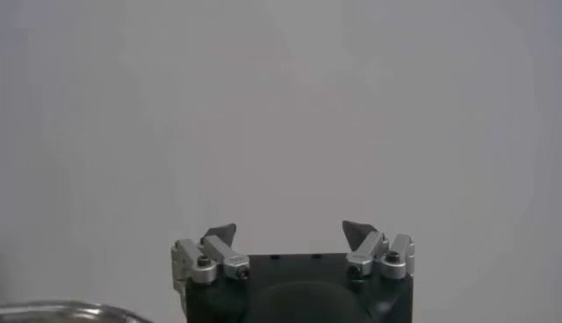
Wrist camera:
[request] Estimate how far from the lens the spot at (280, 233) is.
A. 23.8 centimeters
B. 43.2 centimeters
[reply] B
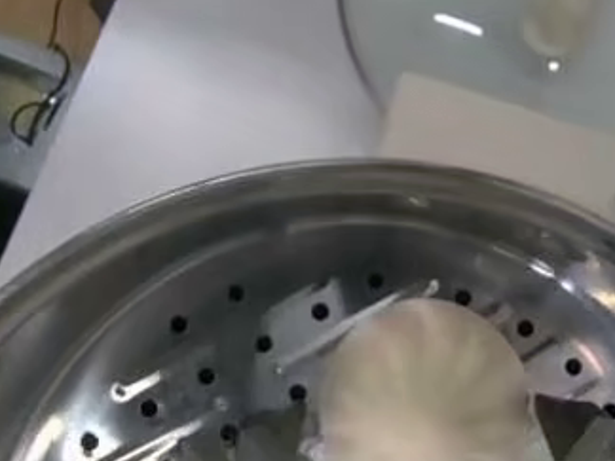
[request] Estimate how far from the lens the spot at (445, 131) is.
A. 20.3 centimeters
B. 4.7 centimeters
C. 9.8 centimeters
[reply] A
